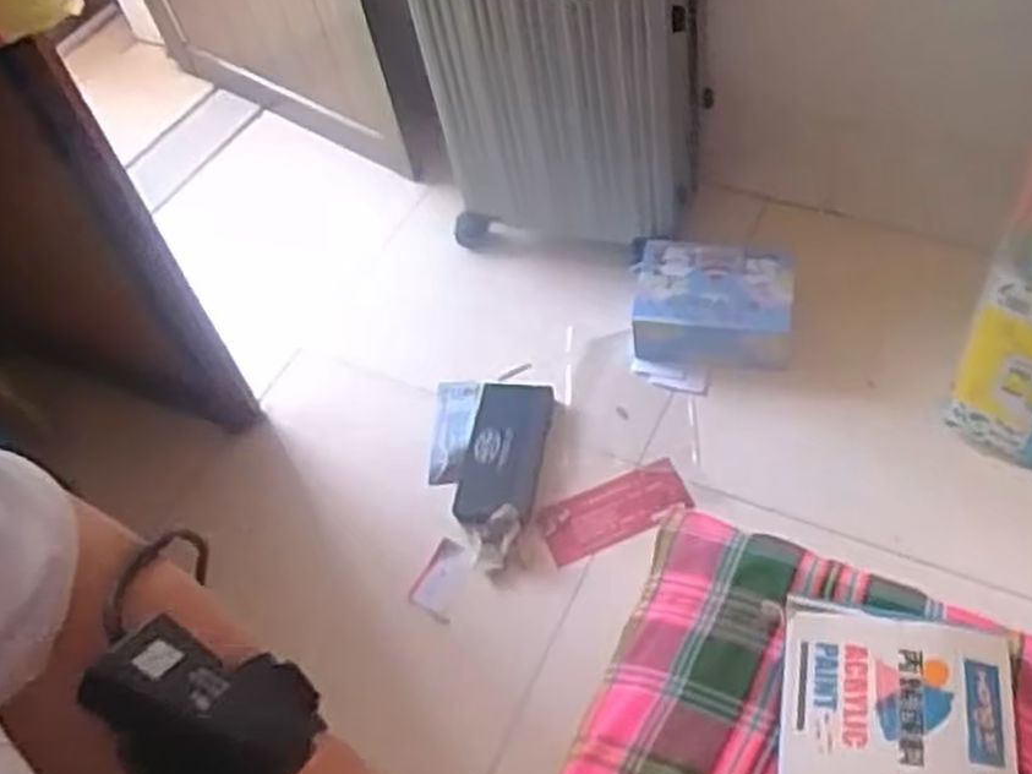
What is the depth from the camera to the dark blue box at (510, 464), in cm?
138.8
